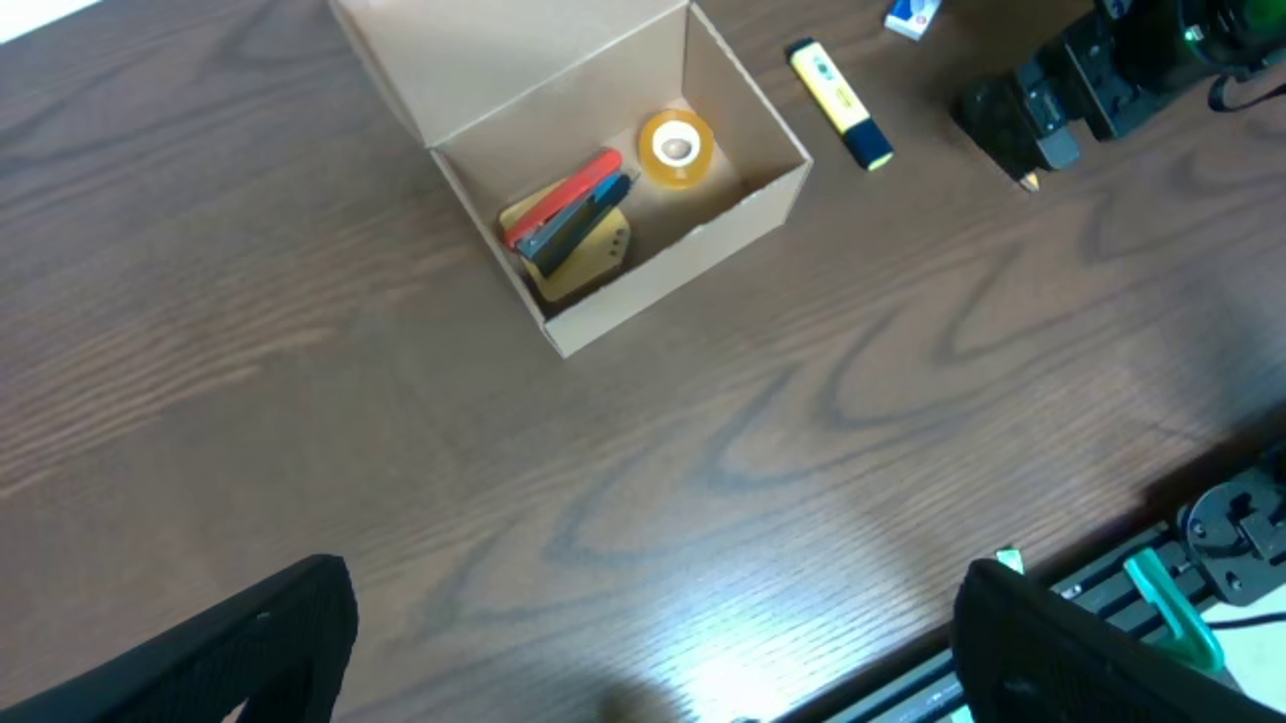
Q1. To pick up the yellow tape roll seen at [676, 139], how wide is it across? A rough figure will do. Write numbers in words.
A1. Two inches.

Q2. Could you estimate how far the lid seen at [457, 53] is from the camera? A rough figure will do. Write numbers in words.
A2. Sixteen inches.

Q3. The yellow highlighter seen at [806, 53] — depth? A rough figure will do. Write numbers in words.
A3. Twenty inches.

